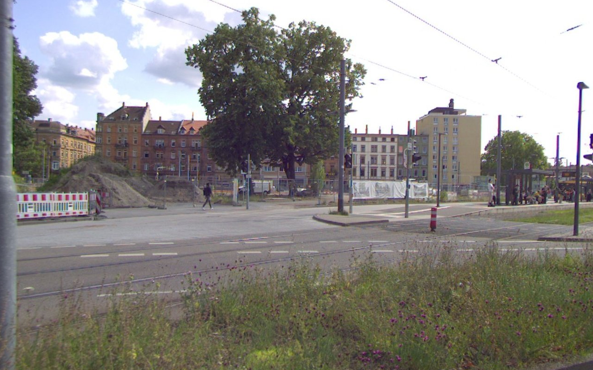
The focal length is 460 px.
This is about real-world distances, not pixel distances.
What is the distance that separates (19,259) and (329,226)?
377 inches

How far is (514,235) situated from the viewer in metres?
14.1

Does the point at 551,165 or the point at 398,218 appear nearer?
the point at 398,218

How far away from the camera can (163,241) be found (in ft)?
34.7

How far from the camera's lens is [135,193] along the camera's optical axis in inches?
1303

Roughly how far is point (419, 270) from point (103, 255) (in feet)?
19.5

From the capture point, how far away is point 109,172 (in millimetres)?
39787

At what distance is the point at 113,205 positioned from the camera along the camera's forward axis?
2606cm

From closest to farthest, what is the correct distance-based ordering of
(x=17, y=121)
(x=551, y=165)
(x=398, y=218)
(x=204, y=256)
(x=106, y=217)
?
(x=204, y=256) → (x=106, y=217) → (x=398, y=218) → (x=17, y=121) → (x=551, y=165)

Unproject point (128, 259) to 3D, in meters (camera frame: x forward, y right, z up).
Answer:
(8.25, -3.09, -1.31)

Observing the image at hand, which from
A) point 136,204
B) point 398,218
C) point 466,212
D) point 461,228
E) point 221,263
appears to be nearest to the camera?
point 221,263

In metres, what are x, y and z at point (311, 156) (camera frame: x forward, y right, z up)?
(59.98, 1.91, 3.61)

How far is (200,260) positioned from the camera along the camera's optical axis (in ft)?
27.3

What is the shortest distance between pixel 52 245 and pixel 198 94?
161 feet

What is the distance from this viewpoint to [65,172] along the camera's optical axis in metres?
39.8

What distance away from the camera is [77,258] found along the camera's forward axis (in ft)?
26.4

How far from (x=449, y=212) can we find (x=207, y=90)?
37094 mm

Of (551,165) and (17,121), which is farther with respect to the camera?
(551,165)

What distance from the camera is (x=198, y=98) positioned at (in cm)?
5546

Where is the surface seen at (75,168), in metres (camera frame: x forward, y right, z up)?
(40.37, -19.89, 1.41)

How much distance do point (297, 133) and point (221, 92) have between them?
40.3 feet

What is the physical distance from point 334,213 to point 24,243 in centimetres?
1250

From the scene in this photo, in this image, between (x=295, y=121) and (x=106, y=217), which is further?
(x=295, y=121)
